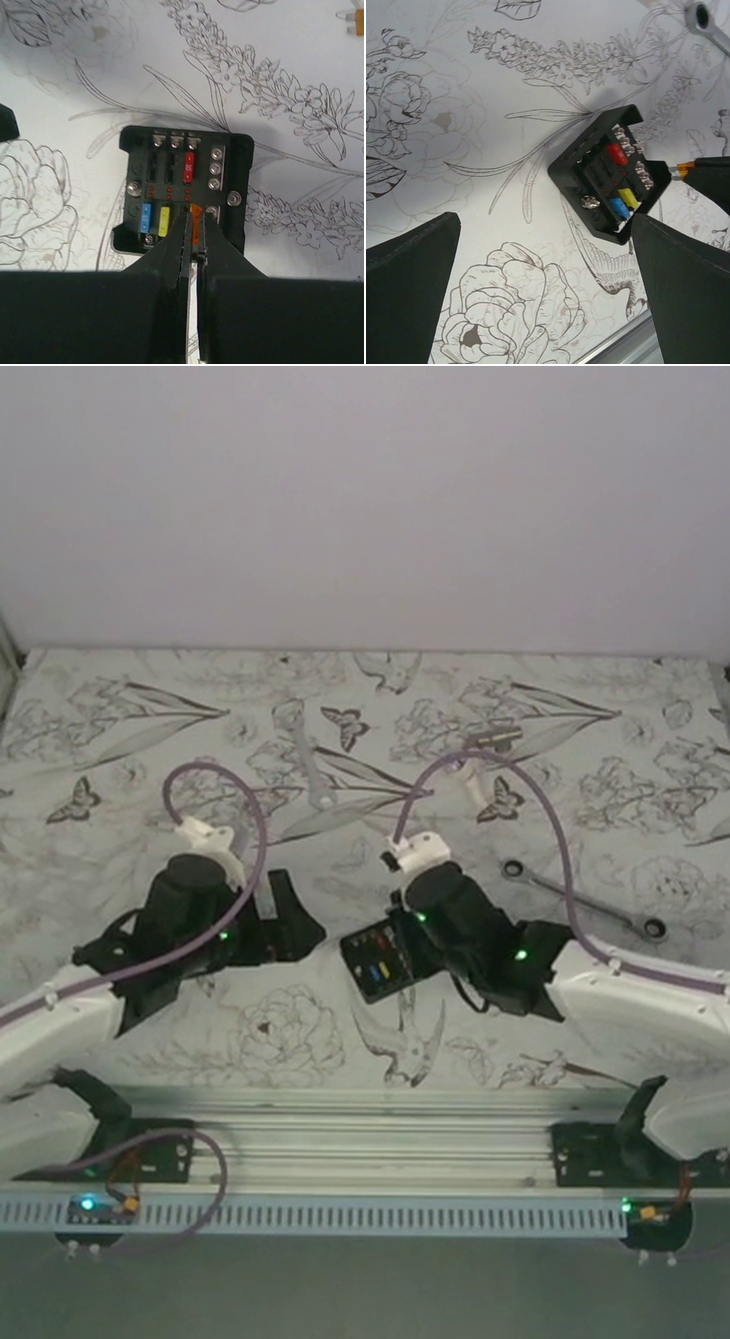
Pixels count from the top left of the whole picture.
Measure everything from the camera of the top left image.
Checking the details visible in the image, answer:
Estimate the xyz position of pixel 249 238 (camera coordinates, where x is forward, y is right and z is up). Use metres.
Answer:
(0.220, 0.051, -0.042)

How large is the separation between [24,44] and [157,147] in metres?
0.147

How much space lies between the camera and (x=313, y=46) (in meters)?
0.212

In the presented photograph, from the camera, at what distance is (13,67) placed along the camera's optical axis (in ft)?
0.819

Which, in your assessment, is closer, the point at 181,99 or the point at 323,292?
the point at 323,292

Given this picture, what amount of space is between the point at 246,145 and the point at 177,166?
47 millimetres

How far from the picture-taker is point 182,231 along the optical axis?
112 mm

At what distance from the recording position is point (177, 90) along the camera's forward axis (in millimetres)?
228

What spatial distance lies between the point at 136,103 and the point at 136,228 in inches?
3.75

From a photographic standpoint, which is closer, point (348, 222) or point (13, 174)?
point (348, 222)

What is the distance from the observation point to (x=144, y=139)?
8.26 inches

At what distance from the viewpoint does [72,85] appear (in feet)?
0.793

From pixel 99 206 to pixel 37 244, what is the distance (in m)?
0.061

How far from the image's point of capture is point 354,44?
0.682 feet

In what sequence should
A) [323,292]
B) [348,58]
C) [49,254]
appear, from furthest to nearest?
[49,254], [348,58], [323,292]

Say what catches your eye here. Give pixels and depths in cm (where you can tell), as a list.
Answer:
- small orange fuse (195, 213)
- loose orange fuse (363, 20): 20.5 cm
- fuse box (186, 190): 20.2 cm

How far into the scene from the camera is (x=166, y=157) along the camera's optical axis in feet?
0.669

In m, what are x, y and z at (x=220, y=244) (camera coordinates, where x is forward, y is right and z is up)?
(0.099, 0.013, -0.021)
